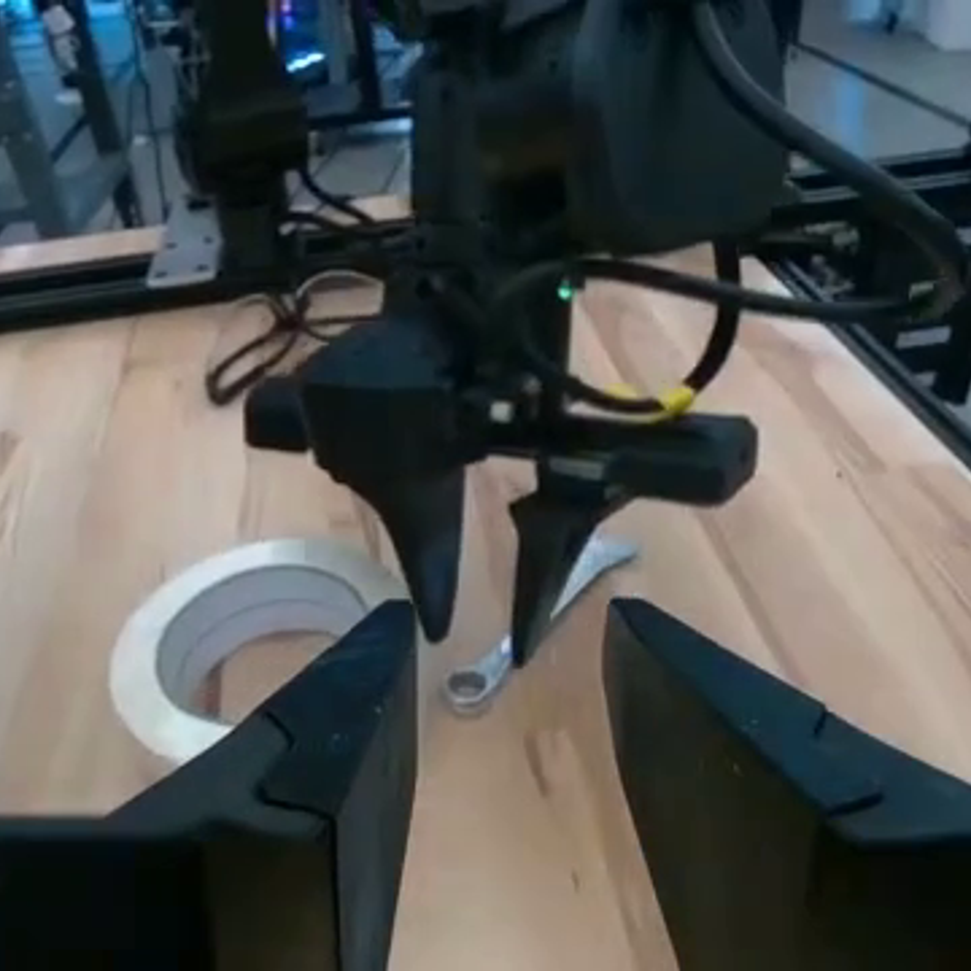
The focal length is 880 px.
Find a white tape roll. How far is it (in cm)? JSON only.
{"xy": [284, 583], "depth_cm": 36.3}
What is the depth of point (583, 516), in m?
0.28
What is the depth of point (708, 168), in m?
0.21
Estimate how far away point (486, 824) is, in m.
0.30
